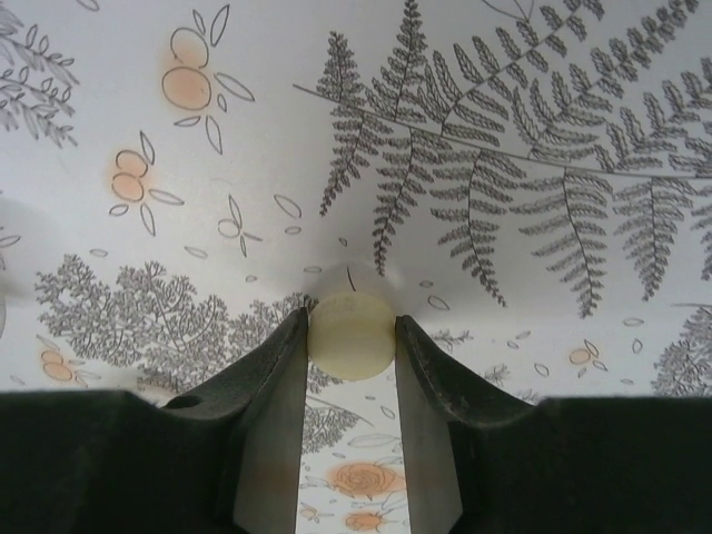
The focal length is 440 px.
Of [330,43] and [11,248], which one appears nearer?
[330,43]

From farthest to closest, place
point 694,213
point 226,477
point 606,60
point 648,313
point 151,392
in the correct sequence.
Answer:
point 151,392
point 648,313
point 694,213
point 606,60
point 226,477

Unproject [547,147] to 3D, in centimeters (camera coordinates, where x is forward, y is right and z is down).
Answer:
(11.8, 5.2, -3.2)

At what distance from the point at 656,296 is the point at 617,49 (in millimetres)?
82

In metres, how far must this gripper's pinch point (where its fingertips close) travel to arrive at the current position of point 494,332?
0.050

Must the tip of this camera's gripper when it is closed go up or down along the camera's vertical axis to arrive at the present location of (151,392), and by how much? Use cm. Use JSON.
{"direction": "down", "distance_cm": 3.3}

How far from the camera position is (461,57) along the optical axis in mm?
107

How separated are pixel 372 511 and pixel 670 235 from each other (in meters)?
0.186

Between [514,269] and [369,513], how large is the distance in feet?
0.522

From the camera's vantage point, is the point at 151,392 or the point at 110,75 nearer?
the point at 110,75

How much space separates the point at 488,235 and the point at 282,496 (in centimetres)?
9.1

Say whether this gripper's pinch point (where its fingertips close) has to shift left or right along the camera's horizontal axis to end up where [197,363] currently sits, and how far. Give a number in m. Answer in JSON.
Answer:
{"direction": "left", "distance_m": 0.061}

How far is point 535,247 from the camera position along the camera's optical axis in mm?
135

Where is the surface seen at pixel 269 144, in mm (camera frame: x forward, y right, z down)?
(121, -24, -34)

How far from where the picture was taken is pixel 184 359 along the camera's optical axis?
169 millimetres

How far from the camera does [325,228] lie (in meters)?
0.135

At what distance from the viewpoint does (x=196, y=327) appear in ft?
0.524

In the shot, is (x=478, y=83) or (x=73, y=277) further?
(x=73, y=277)

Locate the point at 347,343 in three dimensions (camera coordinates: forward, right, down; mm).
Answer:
(140, -3, 25)

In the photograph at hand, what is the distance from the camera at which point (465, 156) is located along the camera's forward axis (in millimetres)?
121

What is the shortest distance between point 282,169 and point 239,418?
0.080m

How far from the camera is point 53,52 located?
0.363ft

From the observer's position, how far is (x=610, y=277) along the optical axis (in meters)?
0.140

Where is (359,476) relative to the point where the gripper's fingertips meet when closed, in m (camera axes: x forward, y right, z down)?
(0.058, 0.003, 0.081)

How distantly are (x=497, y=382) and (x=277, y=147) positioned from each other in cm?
11.9

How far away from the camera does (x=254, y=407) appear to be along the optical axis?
0.235ft

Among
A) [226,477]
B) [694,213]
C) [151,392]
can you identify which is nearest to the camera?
[226,477]
